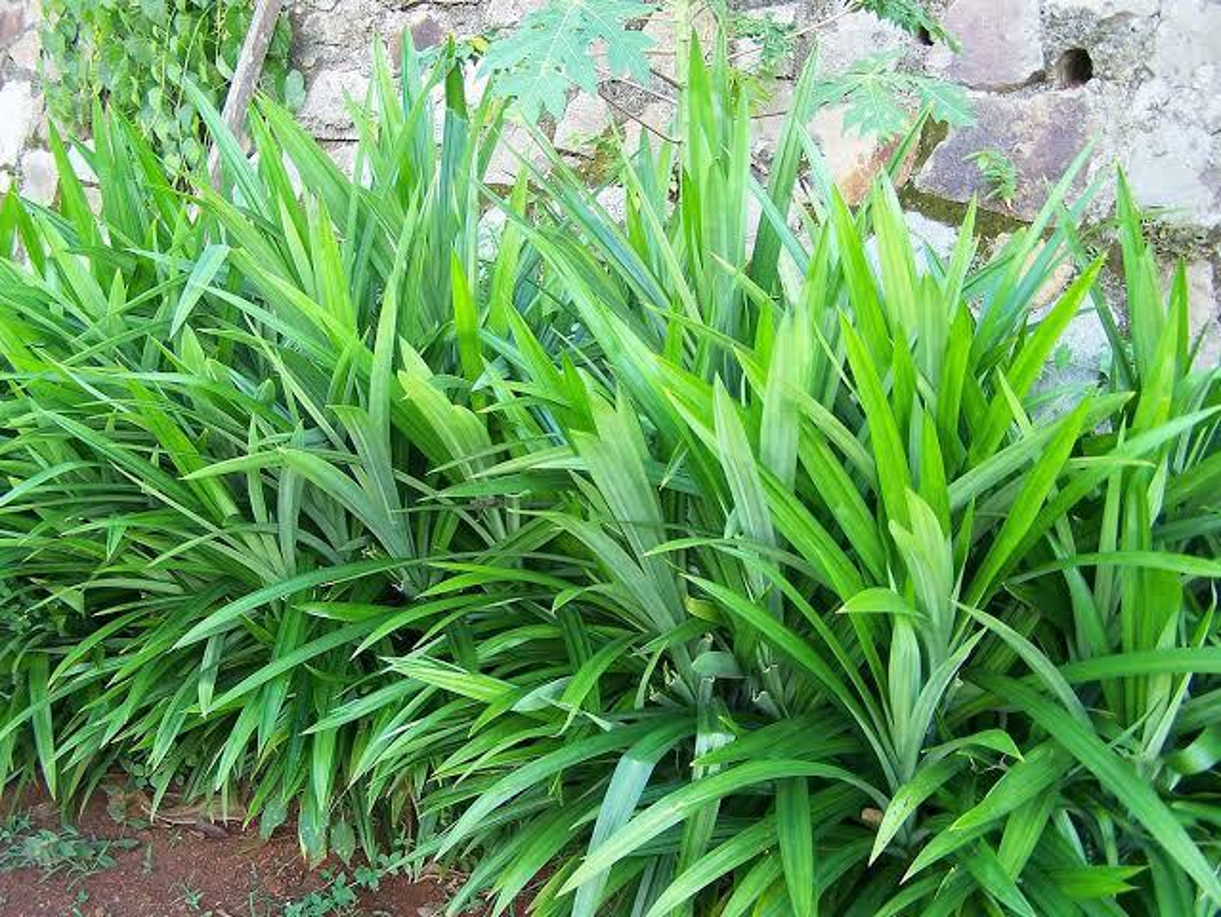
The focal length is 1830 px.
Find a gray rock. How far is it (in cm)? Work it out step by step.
Pixel: (1021, 142)
Opposite edges: (918, 188), (1093, 113)
Span in the image = √((1093 − 918)² + (188 − 113)²) = 190 px
Real span ≈ 28.7 cm
Depth = focal length × real span ÷ span in the image = 1830 × 28.7 ÷ 190 = 276.4 cm
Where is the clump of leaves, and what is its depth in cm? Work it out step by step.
Pixel: (891, 96)
Opposite edges: (816, 88), (969, 106)
Span in the image = √((969 − 816)² + (106 − 88)²) = 154 px
Real span ≈ 19.9 cm
Depth = focal length × real span ÷ span in the image = 1830 × 19.9 ÷ 154 = 236.5 cm
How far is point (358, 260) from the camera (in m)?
2.227
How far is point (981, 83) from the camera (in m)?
2.765
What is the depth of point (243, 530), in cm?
207.7
